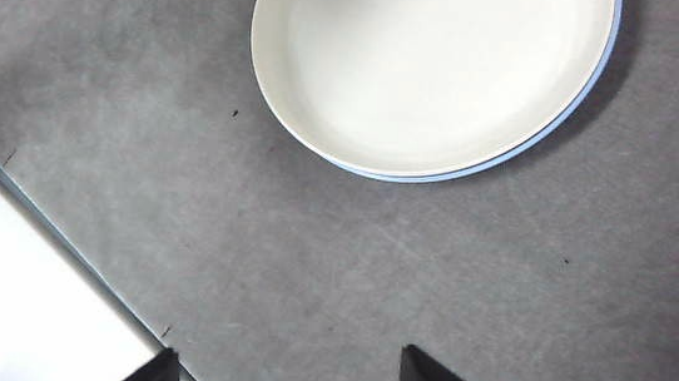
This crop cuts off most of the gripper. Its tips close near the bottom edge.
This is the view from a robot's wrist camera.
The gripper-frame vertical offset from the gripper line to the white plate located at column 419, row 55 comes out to 5 cm up.
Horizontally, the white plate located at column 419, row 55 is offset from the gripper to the right.
